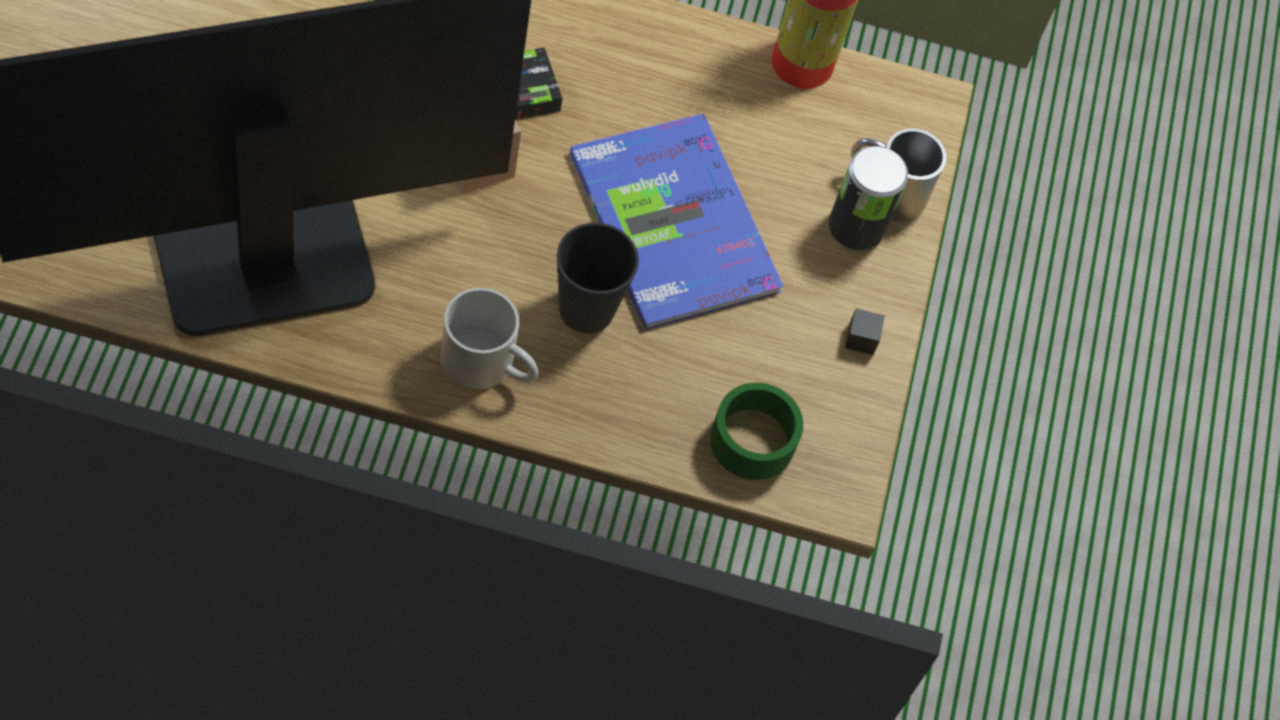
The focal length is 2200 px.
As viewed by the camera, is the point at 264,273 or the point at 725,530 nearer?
the point at 264,273

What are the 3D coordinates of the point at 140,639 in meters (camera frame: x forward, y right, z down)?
(2.227, -0.506, 0.283)

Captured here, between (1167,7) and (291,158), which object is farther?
(1167,7)

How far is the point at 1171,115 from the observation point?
380.7cm

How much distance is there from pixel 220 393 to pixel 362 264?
3.263 ft

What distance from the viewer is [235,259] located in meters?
2.38

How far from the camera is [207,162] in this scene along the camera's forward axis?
2.20 metres

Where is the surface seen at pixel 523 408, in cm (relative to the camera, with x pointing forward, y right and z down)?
(234.9, -12.5, 5.2)

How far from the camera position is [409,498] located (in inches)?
70.60

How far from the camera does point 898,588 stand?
3.31 m

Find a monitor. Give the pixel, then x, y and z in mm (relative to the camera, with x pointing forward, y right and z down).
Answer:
(256,145), at (2155, -376, -210)

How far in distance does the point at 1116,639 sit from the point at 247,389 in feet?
4.49

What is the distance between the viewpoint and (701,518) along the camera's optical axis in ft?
10.91

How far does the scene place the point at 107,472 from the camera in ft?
6.18

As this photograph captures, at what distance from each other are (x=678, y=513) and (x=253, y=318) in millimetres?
1119

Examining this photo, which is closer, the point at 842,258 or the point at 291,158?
the point at 291,158

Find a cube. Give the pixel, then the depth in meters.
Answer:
(864, 331), 2.410 meters

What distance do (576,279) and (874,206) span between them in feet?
1.11

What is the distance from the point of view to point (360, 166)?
229.1 centimetres
